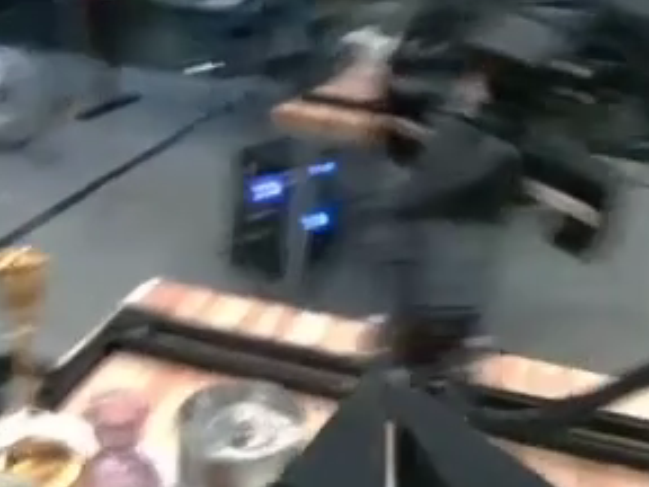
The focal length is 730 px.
- I'd like the distance from the camera to the point at (34, 215). Measure in feet.
= 11.7
- I want to know how far the point at (215, 323) is from the camera. Measure in feet.
= 3.2
- Judge whether the point at (555, 312) lies more than 20 feet away from the camera.
= no
- Measure the straight-line distance from the point at (348, 343) to the point at (212, 120). Measure in feet.
= 14.9
- what is distance between the point at (555, 312) and the point at (34, 215)
Measure in feet.
= 8.1
